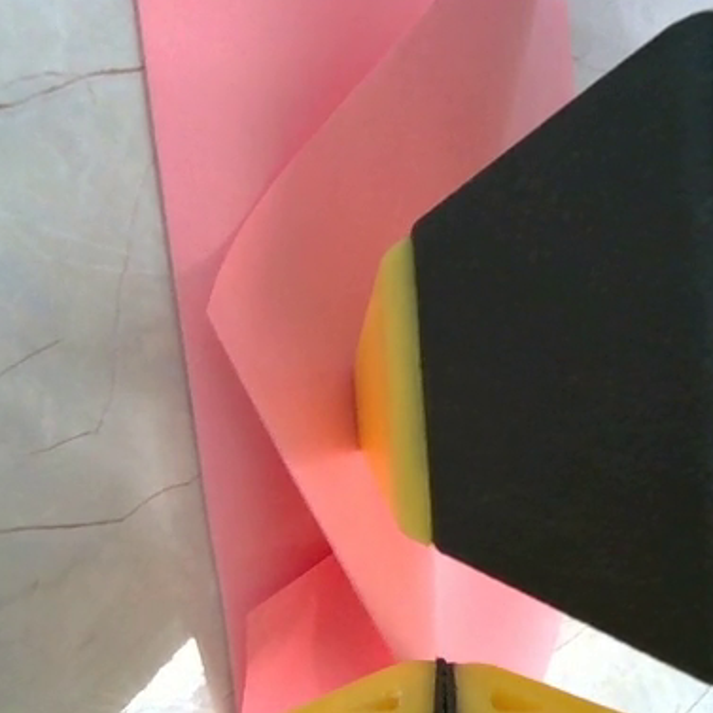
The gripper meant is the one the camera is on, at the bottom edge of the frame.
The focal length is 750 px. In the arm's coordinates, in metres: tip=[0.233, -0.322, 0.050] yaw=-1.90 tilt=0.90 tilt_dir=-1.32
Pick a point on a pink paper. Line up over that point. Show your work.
Pink paper: at (439, 106)
Where the gripper would land: (292, 646)
Error right in the image ≈ 0.029 m
Error up in the image ≈ 0.090 m
Image right, in the arm's axes = (cos(yaw), sin(yaw)) = (cos(-1.90), sin(-1.90)) = (-0.323, -0.946)
Image up, in the arm's axes = (-sin(yaw), cos(yaw)) = (0.946, -0.323)
Move = error right × image right + error up × image up = 0.029 × (-0.323, -0.946) + 0.090 × (0.946, -0.323) = (0.076, -0.057) m
Target = tip + move = (0.233, -0.322) + (0.076, -0.057) = (0.309, -0.379) m
Length of the move = √(0.076² + (-0.057)²) = 0.095 m
Lined up before the move (within 0.02 m)? 0.095 ≥ 0.02, so no
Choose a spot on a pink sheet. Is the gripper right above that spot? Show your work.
Pink sheet: at (326, 97)
Where the gripper would land: (292, 646)
Error right in the image ≈ 0.005 m
Error up in the image ≈ 0.085 m
Image right, in the arm's axes = (cos(yaw), sin(yaw)) = (cos(-1.90), sin(-1.90)) = (-0.323, -0.946)
Image up, in the arm's axes = (-sin(yaw), cos(yaw)) = (0.946, -0.323)
Move = error right × image right + error up × image up = 0.005 × (-0.323, -0.946) + 0.085 × (0.946, -0.323) = (0.079, -0.032) m
Target = tip + move = (0.233, -0.322) + (0.079, -0.032) = (0.312, -0.354) m
Length of the move = √(0.079² + (-0.032)²) = 0.085 m
Lined up (within 0.02 m)? 0.085 ≥ 0.02, so no
